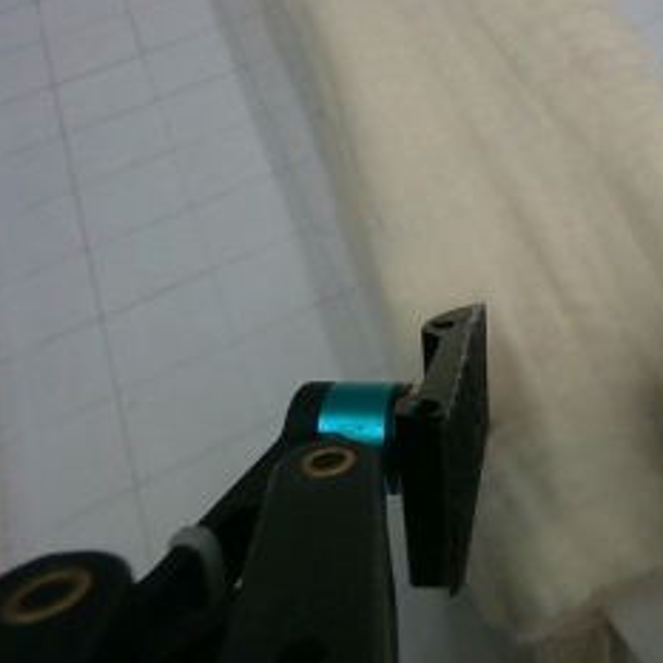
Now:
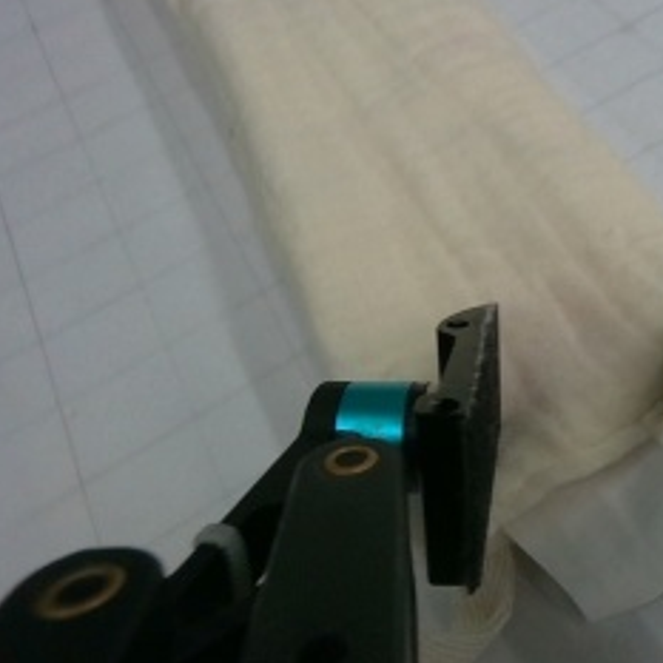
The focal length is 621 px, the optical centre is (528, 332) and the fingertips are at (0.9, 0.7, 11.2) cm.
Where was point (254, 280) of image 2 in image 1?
[334, 278]
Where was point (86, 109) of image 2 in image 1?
[167, 66]
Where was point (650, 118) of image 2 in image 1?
out of view
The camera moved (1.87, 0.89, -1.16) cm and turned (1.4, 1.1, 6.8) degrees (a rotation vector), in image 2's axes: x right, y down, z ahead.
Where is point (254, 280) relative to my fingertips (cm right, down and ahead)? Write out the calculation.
Match in image 1: (334, 278)
Lens distortion: small
With the camera's turn undone = (334, 278) rotated by (-1.4, -1.1, -6.8) degrees = (317, 317)
Parallax in x = 317 - 254 = 63 px
Pixels from centre = 317 - 528 = -211 px
Depth = (focal length * move right - pixels from centre * move ahead) / parallax = (621 * 1.87 - (-211) * (-1.16)) / 63 = (1161.27 - 244.76) / 63 = 916.51 / 63 = 14.5 cm
Right of the camera = (x - centre x) * depth / focal length = (254 - 528) * 14.5 / 621 = -6.4 cm
Down from the camera = (y - centre y) * depth / focal length = (280 - 332) * 14.5 / 621 = -1.2 cm
From the fingertips = (right, down, depth) - fingertips = (-6.4, -1.2, 14.5) - (0.9, 0.7, 11.2) = (-7.3, -1.9, 3.3) cm
Between the fingers? no
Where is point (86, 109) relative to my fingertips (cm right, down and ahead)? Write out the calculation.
Match in image 1: (167, 66)
Lens distortion: small
With the camera's turn undone = (167, 66) rotated by (-1.4, -1.1, -6.8) degrees = (126, 126)
Parallax in x = 126 - 86 = 40 px
Pixels from centre = 126 - 528 = -402 px
Depth = (focal length * move right - pixels from centre * move ahead) / parallax = (621 * 1.87 - (-402) * (-1.16)) / 40 = (1161.27 - 466.32) / 40 = 694.95 / 40 = 17.4 cm
Right of the camera = (x - centre x) * depth / focal length = (86 - 528) * 17.4 / 621 = -12.4 cm
Down from the camera = (y - centre y) * depth / focal length = (109 - 332) * 17.4 / 621 = -6.2 cm
From the fingertips = (right, down, depth) - fingertips = (-12.4, -6.2, 17.4) - (0.9, 0.7, 11.2) = (-13.3, -6.9, 6.2) cm
Between the fingers? no
